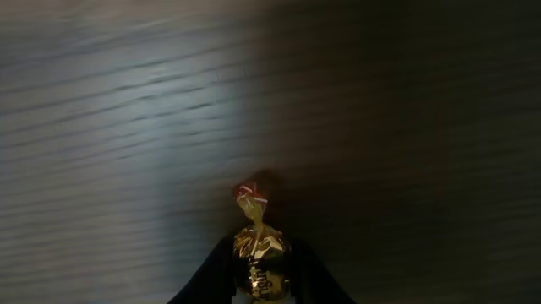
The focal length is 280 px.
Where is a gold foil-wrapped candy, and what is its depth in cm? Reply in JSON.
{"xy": [262, 249], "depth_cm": 8.3}
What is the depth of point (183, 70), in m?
0.084
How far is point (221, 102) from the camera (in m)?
0.087
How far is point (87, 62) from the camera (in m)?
0.083
